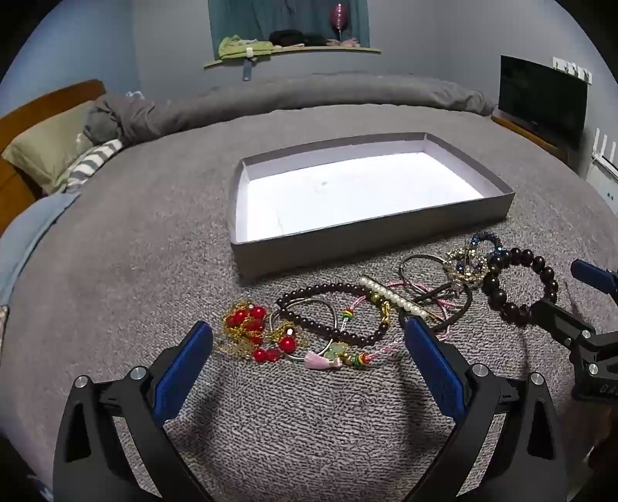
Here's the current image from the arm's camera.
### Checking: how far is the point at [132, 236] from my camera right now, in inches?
9.8

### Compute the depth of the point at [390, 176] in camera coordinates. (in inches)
10.9

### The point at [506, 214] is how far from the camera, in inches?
7.8

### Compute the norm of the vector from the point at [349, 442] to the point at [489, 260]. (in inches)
6.8

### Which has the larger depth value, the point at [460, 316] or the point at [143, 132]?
point at [143, 132]

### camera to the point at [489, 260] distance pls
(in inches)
6.2

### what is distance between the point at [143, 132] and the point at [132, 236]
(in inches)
29.2

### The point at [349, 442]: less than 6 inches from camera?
Yes

